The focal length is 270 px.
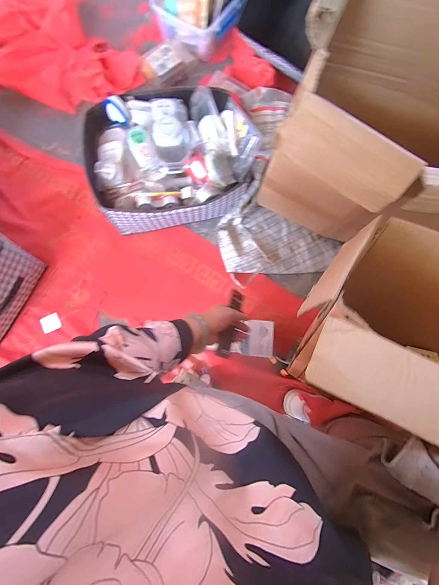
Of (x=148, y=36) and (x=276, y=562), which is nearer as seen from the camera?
(x=276, y=562)

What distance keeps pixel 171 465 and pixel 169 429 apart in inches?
1.09

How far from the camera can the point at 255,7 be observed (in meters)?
0.858

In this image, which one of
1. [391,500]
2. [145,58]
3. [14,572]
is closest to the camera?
[14,572]

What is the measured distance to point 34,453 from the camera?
0.435 ft

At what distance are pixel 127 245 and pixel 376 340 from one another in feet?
2.495

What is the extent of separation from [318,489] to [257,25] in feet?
3.990

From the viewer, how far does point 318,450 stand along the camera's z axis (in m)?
0.403

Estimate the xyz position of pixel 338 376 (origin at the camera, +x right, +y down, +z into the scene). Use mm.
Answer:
(135, 96, 312)

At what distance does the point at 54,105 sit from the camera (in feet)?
3.101

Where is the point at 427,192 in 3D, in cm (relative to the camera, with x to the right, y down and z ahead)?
(32.0, -15.4, 42.2)

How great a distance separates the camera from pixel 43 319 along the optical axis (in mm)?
827

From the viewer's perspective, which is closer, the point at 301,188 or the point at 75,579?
the point at 75,579

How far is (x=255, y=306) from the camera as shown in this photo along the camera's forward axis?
857mm

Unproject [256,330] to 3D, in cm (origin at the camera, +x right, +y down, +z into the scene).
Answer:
(10.0, 10.1, 73.9)

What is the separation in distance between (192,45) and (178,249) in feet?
2.432

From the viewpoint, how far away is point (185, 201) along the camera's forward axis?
0.780m

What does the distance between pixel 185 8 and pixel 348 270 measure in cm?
106.6

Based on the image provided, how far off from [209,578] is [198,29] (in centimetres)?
128.3

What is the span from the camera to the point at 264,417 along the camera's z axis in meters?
0.404

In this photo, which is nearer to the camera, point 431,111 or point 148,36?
point 431,111

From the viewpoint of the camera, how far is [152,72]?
0.964m

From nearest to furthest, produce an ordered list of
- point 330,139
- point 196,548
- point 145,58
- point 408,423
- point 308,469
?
point 196,548 < point 408,423 < point 308,469 < point 330,139 < point 145,58
